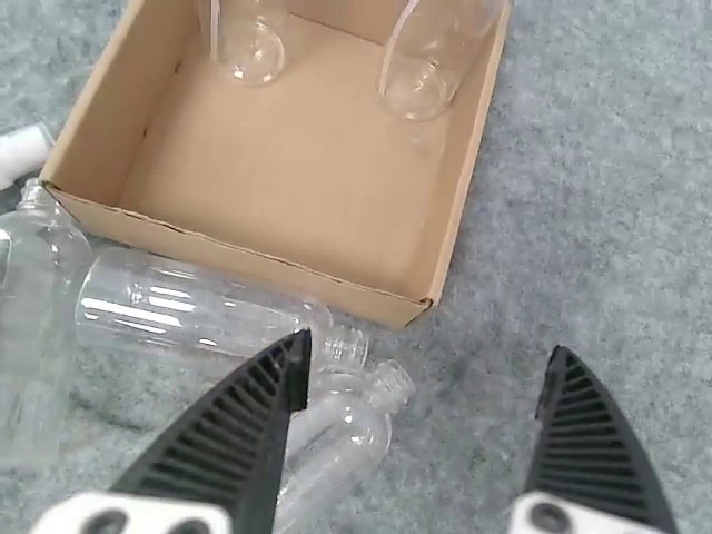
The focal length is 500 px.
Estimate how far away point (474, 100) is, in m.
0.24
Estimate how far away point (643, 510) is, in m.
0.08
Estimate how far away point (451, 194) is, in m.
0.22
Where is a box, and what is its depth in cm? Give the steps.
Position in the image: (223, 250)
Edges: (93, 74), (471, 171)
Apparent span = √((471 − 93)² + (171 − 74)²) = 390 px
True span ≈ 16.2 cm
Depth = focal length × true span ÷ apparent span = 500 × 16.2 ÷ 390 = 20.8 cm
